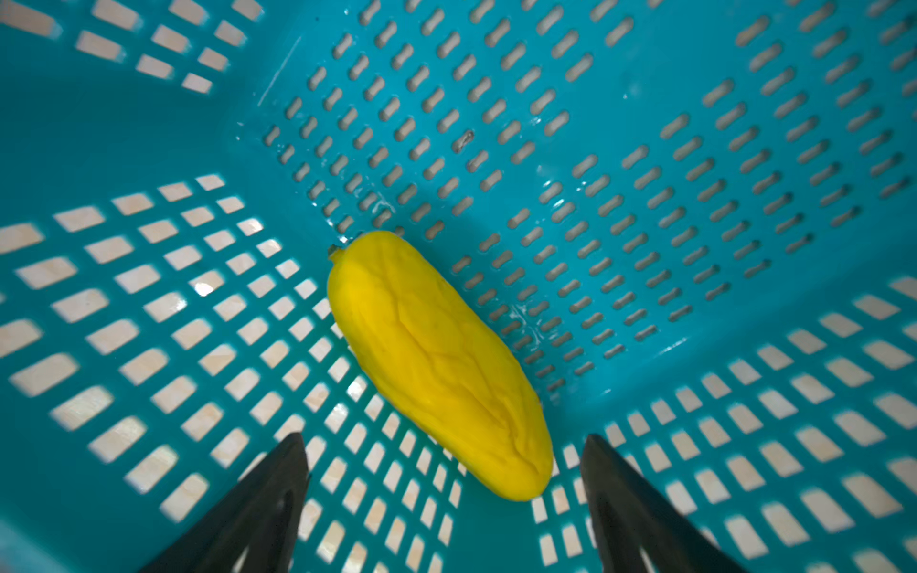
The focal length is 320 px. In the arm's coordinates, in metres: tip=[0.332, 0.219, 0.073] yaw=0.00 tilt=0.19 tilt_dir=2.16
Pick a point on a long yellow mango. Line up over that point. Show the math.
Long yellow mango: pixel (436, 367)
Spot straight below the gripper: (453, 430)
Error right in the picture ≈ -0.006 m
Error up in the picture ≈ 0.019 m
Picture right, in the arm's axes = (cos(yaw), sin(yaw)) = (cos(0.00), sin(0.00)) = (1.000, 0.000)
Picture up, in the arm's axes = (-sin(yaw), cos(yaw)) = (0.000, 1.000)
Move = error right × picture right + error up × picture up = -0.006 × (1.000, 0.000) + 0.019 × (0.000, 1.000) = (-0.006, 0.019) m
Target = tip + move = (0.332, 0.219) + (-0.006, 0.019) = (0.326, 0.238) m
Distance to move = √((-0.006)² + 0.019²) = 0.01992 m
Lined up before moving (within 0.02 m)? 0.01992 < 0.02, so yes
